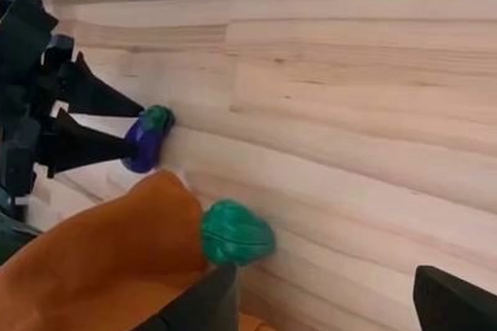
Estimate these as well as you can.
How far does the TCP still need to travel forward to reach the level of the orange cloth @ (90,279)? around 13.5 centimeters
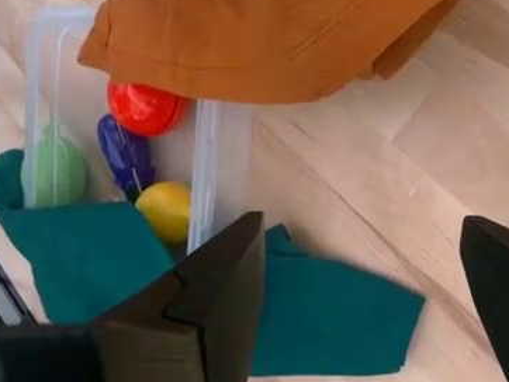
How far does the TCP still need to travel forward to reach the level of the tupperware @ (54,41)? around 23.4 centimeters
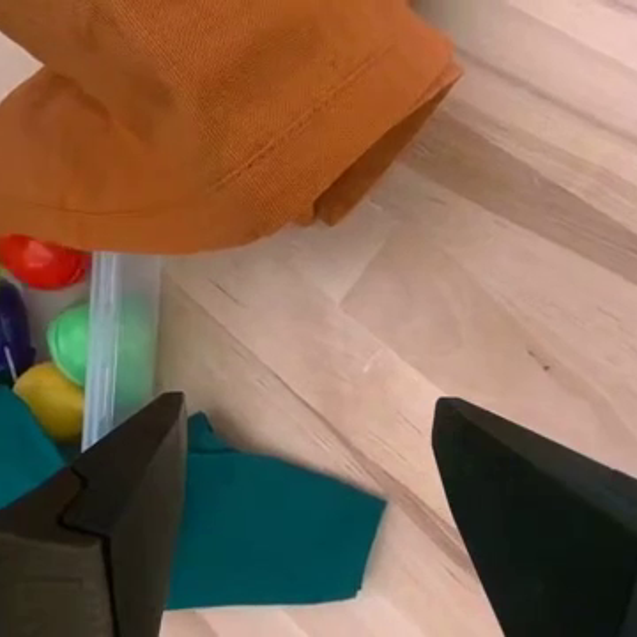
How far does the TCP still need to travel forward to reach the level of the tupperware @ (114,328)? around 13.8 centimeters
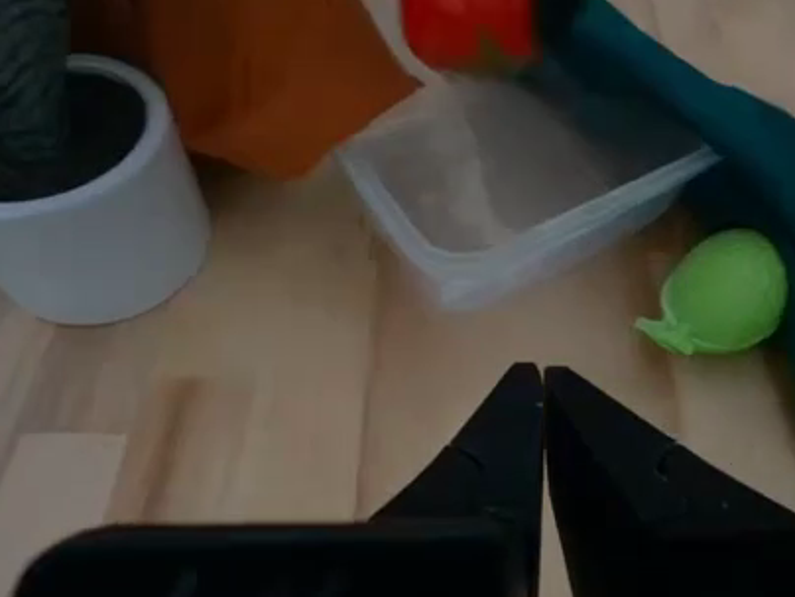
How far does the TCP still need to travel forward to reach the level of the white pot @ (58,205)? around 12.8 centimeters
